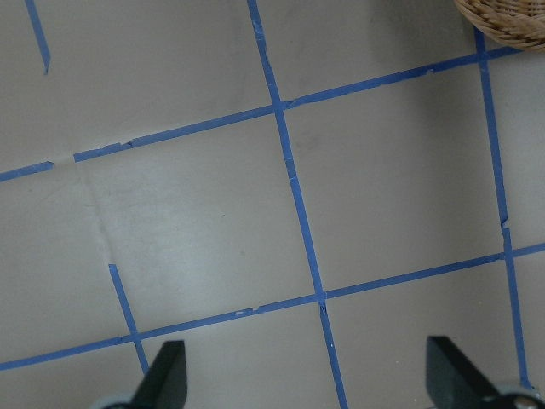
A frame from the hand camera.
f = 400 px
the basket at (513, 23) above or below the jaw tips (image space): above
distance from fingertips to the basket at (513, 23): 41 cm
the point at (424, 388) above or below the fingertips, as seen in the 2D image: below
